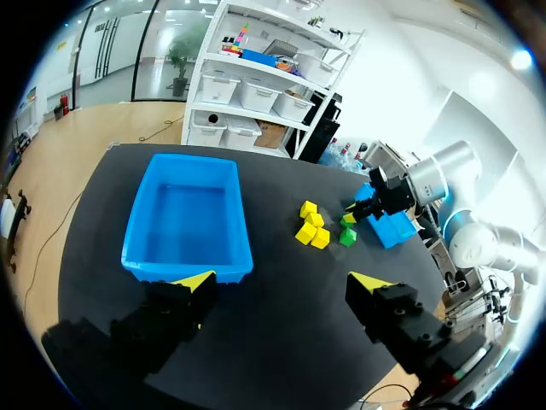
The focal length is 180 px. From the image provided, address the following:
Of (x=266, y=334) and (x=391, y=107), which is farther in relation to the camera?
(x=391, y=107)

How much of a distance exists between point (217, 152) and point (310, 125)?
1.317 metres

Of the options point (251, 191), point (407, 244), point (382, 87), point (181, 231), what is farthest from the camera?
point (382, 87)

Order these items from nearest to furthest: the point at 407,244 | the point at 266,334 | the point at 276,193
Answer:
1. the point at 266,334
2. the point at 276,193
3. the point at 407,244

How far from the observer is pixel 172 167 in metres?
0.298

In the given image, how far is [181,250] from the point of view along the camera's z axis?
0.248 m

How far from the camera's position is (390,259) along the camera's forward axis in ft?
1.514

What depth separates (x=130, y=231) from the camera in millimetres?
166

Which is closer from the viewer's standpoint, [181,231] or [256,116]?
[181,231]

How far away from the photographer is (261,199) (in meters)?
0.408

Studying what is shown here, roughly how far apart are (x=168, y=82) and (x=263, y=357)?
343.9 cm

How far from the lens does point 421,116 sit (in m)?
2.174

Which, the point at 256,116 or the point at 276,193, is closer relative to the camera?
the point at 276,193

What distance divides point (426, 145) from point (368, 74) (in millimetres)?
1850

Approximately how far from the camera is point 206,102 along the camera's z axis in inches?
43.81

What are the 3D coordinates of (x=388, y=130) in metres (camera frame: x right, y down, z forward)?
(1.720, -1.260, 2.307)

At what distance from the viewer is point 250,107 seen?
1.266 m

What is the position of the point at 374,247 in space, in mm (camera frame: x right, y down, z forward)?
(274, 112, 467)

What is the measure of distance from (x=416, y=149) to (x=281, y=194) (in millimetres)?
3587

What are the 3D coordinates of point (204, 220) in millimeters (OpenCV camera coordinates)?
(-139, 21, 304)

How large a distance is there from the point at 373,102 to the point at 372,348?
2.663 m

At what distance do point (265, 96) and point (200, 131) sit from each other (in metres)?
0.592

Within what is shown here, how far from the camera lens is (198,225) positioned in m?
0.292
